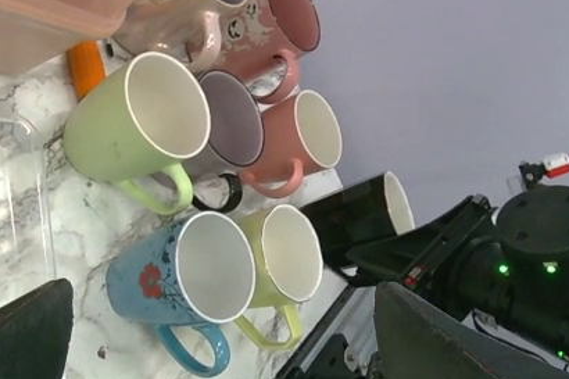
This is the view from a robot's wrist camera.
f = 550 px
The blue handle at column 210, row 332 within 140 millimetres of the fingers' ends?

No

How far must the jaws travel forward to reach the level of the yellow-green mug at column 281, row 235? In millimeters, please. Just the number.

217

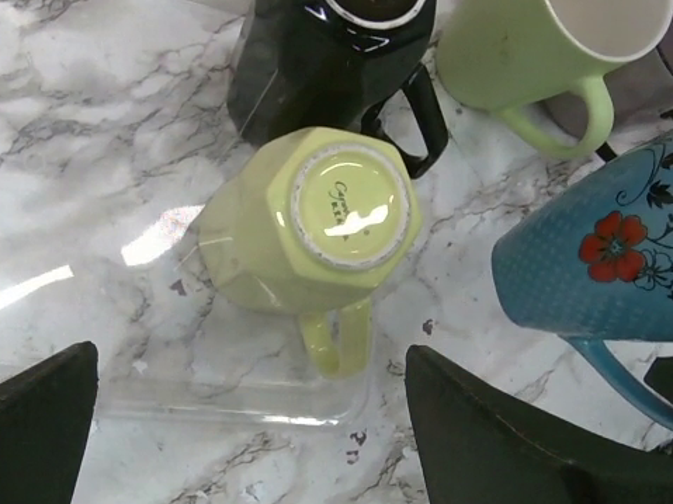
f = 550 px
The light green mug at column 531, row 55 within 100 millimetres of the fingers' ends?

No

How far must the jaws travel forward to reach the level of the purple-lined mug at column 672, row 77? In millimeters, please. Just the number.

185

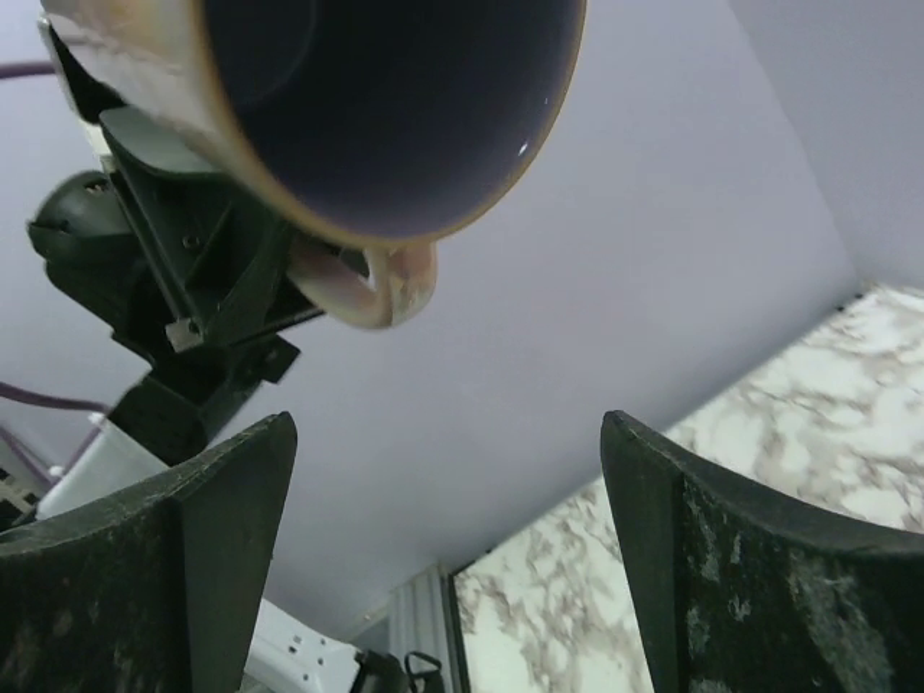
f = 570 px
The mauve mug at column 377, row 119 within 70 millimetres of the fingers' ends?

No

